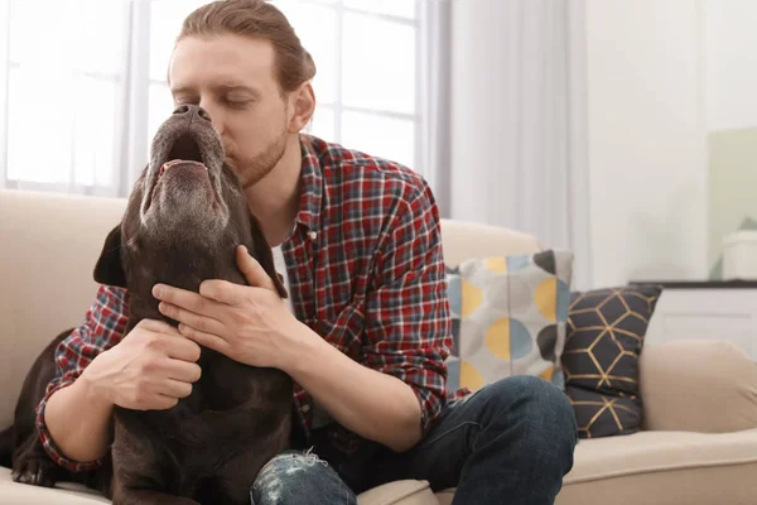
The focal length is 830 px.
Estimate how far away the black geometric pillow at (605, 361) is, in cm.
211.3
